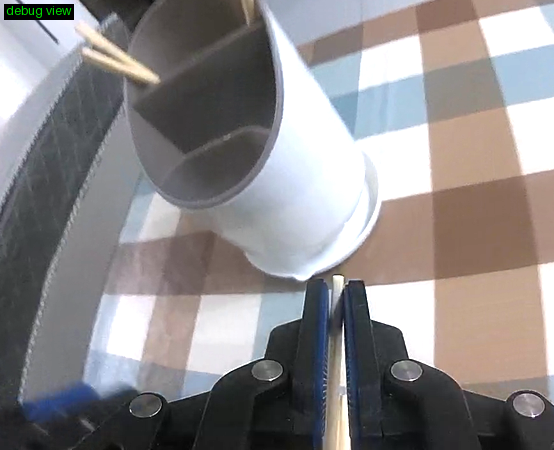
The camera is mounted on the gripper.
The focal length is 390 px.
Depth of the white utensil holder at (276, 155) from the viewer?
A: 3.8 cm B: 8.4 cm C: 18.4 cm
C: 18.4 cm

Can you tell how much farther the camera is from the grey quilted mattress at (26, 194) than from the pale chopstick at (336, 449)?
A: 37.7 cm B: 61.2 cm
B: 61.2 cm

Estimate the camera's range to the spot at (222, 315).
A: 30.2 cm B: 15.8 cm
A: 30.2 cm

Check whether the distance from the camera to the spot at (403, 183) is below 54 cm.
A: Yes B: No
A: Yes

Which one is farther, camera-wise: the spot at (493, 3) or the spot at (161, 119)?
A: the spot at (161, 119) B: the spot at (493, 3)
B: the spot at (493, 3)

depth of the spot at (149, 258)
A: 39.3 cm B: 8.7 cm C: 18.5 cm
A: 39.3 cm

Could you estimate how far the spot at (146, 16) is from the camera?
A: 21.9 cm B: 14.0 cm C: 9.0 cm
A: 21.9 cm

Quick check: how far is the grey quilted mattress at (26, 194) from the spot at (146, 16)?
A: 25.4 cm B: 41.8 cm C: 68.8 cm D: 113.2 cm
C: 68.8 cm

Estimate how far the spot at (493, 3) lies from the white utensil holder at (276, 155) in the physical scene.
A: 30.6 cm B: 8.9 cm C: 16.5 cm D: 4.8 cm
A: 30.6 cm

